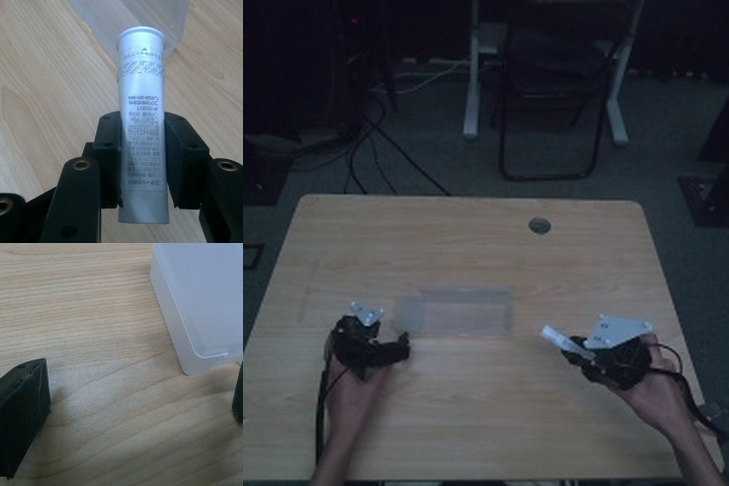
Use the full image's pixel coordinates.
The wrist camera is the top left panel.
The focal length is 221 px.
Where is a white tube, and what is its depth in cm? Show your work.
Position in the image: (141, 125)
Edges: (142, 26), (143, 223)
Size in pixels = √((143 - 142)² + (223 - 26)²) = 197 px
True size ≈ 9.3 cm
Distance from the camera = focal length × true size / size in pixels = 221 × 9.3 / 197 = 10.4 cm
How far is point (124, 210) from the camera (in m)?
0.086
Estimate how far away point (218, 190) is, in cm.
6.3
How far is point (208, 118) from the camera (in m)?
0.234
